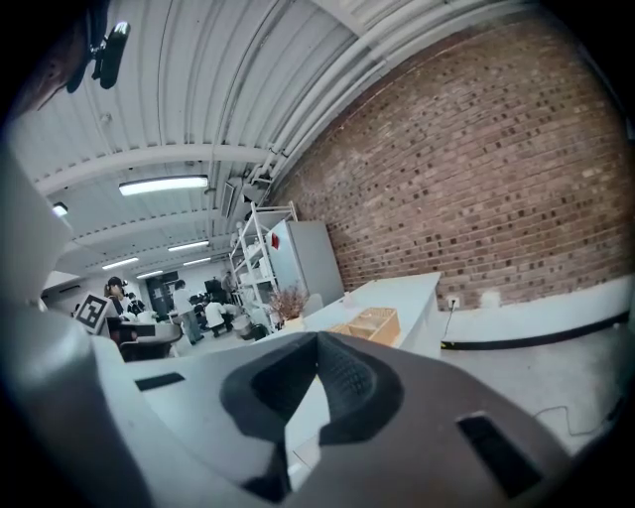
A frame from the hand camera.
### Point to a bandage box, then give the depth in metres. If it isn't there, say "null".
null

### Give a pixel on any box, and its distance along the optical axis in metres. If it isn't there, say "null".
column 369, row 321, 0.43 m

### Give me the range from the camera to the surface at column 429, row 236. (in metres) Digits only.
1.01

